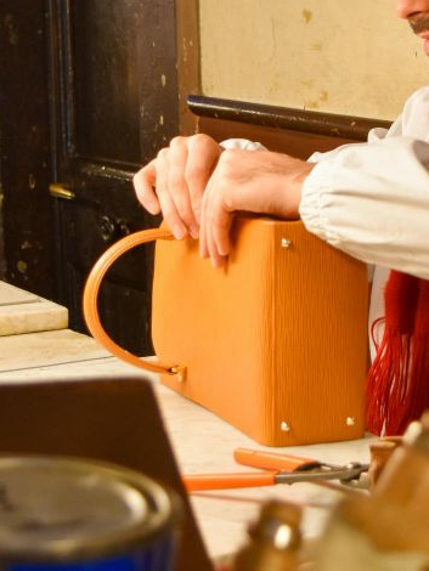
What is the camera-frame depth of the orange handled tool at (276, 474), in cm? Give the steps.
Opposite edges: (183, 478), (370, 468)
True size across the view ≈ 19.5 cm
Apparent size = √((370 - 183)² + (478 - 468)²) = 187 px
Focal length ≈ 1400 px
Distance = focal length · true size / apparent size = 1400 · 19.5 / 187 = 146.0 cm
